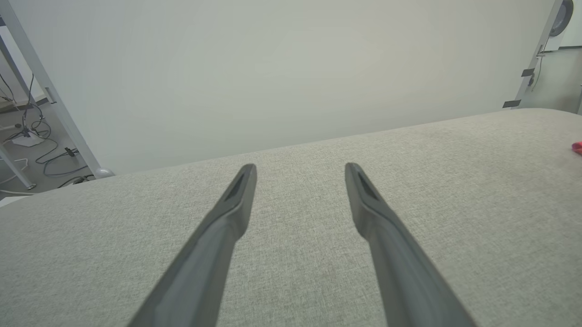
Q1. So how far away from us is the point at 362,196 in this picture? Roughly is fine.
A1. about 8 cm

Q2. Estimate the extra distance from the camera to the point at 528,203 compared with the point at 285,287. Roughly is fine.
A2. about 5 cm

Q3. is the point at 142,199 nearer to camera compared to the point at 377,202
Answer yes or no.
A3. no

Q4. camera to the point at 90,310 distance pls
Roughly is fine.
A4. about 16 cm

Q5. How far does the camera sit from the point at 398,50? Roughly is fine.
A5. about 51 cm

